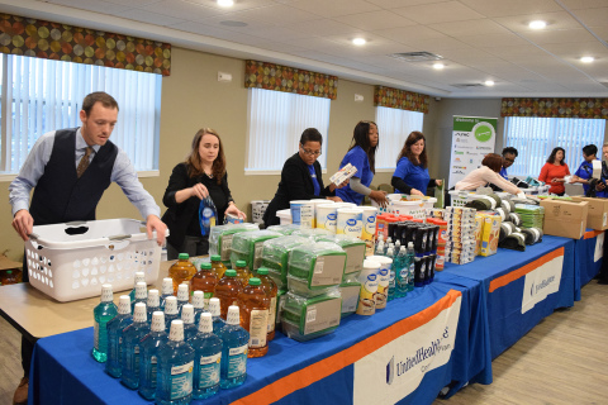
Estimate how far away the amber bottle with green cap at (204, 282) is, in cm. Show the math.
Edges: (207, 262), (205, 309)
Real span ≈ 15.1 cm
Apparent span = √((207 − 205)² + (309 − 262)²) = 47 px
Focal length ≈ 500 px
Depth = focal length × real span / apparent span = 500 × 15.1 / 47 = 160.6 cm
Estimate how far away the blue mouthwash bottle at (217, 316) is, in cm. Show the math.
Edges: (212, 297), (220, 335)
Real span ≈ 10.4 cm
Apparent span = √((220 − 212)² + (335 − 297)²) = 39 px
Depth = focal length × real span / apparent span = 500 × 10.4 / 39 = 133.3 cm
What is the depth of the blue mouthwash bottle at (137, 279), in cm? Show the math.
Edges: (141, 271), (132, 303)
Real span ≈ 10.0 cm
Apparent span = √((141 − 132)² + (303 − 271)²) = 33 px
Depth = focal length × real span / apparent span = 500 × 10.0 / 33 = 151.5 cm
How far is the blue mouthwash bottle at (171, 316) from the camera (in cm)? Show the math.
Edges: (165, 298), (168, 331)
Real span ≈ 8.6 cm
Apparent span = √((168 − 165)² + (331 − 298)²) = 33 px
Depth = focal length × real span / apparent span = 500 × 8.6 / 33 = 130.3 cm
